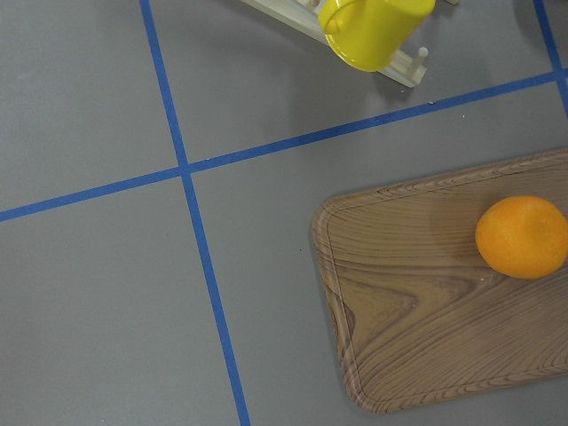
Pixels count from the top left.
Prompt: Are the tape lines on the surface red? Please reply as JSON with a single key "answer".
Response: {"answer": "no"}

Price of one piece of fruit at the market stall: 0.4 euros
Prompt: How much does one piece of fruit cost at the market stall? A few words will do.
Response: 0.4 euros each

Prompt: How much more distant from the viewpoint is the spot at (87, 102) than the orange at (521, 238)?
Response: In this image, the spot at (87, 102) is behind the orange at (521, 238) by roughly 0.090 metres.

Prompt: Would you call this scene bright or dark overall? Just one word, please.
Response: Bright

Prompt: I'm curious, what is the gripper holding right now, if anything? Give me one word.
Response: Nothing

